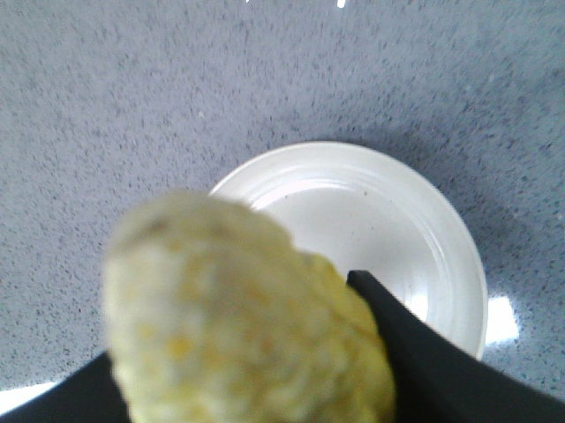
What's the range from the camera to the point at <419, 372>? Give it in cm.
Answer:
Around 7.1 centimetres
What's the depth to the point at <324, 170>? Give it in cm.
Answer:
Around 29.9 centimetres
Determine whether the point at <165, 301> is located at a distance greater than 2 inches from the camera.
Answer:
Yes
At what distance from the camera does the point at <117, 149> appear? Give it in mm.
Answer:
Around 360 millimetres
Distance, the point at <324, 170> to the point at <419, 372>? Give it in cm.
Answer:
Around 23.3 centimetres
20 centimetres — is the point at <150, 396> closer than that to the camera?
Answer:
Yes
